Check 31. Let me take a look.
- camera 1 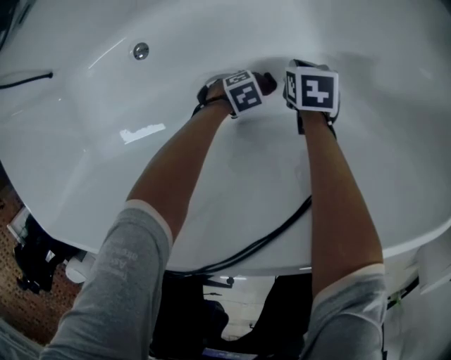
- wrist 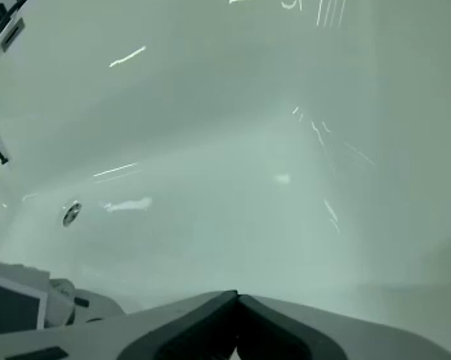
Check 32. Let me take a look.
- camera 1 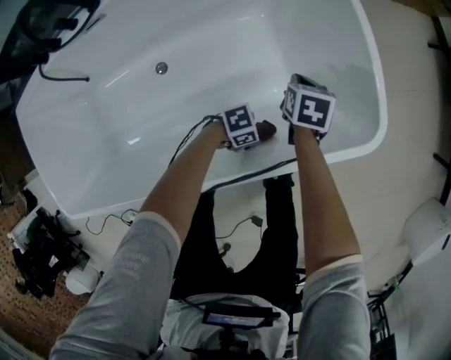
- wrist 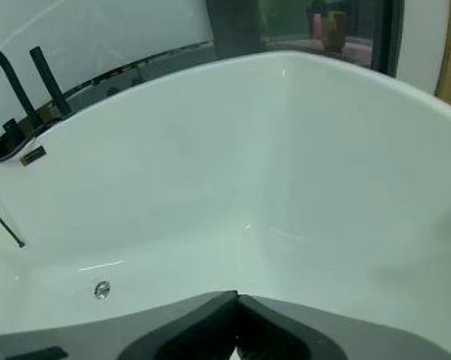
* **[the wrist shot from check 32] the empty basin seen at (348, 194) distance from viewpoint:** 9.4 in.
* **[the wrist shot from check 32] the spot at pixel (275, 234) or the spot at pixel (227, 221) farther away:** The spot at pixel (227, 221).
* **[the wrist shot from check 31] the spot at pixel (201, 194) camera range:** 13.3 in.
